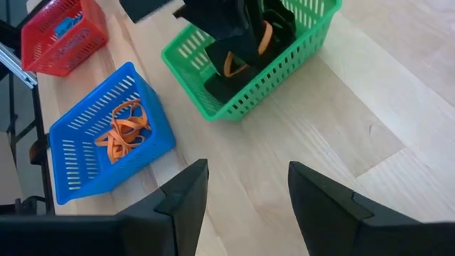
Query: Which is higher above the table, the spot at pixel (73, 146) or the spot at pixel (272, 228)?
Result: The spot at pixel (73, 146)
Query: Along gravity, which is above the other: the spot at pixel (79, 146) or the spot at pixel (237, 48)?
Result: The spot at pixel (237, 48)
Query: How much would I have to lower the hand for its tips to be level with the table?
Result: 125 millimetres
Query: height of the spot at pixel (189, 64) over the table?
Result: 30 millimetres
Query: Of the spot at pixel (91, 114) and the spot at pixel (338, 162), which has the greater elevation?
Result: The spot at pixel (91, 114)
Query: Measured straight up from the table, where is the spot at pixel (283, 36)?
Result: 27 millimetres
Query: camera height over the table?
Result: 230 millimetres
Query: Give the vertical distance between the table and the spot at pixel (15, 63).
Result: 33 millimetres
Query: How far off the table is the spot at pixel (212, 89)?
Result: 21 millimetres
